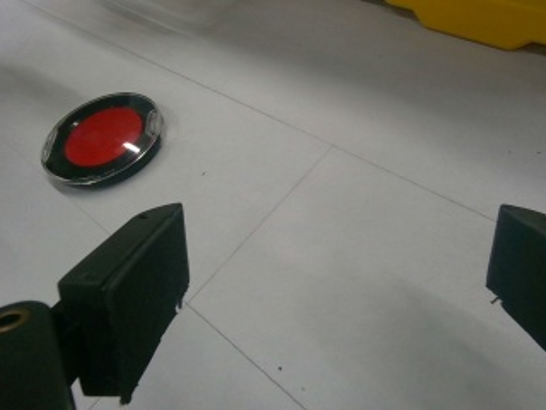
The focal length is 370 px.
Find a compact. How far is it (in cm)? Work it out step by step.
Pixel: (103, 140)
Edge pixels: (47, 170), (160, 113)
Span in the image = sqrt((160 - 47)**2 + (170 - 113)**2) = 127 px
Physical span ~ 6.1 cm
Depth = focal length * physical span / span in the image = 370 * 6.1 / 127 = 17.8 cm
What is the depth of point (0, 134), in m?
0.214
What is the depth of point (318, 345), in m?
0.126
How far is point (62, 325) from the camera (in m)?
0.064
